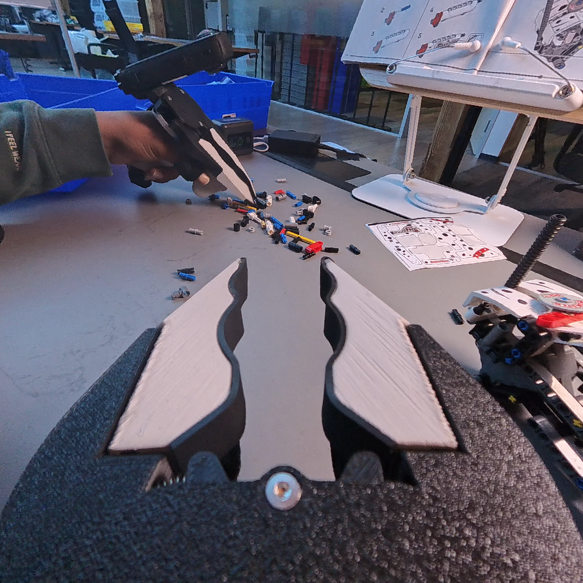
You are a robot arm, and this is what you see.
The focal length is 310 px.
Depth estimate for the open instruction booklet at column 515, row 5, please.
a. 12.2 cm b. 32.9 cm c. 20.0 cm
b. 32.9 cm
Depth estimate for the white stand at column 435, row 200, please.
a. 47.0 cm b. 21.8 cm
a. 47.0 cm
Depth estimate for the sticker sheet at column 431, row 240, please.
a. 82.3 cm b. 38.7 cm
b. 38.7 cm
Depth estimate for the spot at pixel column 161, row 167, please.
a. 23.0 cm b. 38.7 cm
b. 38.7 cm
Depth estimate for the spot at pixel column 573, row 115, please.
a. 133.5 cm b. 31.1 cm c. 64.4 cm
b. 31.1 cm
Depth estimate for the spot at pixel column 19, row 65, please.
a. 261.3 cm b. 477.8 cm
a. 261.3 cm
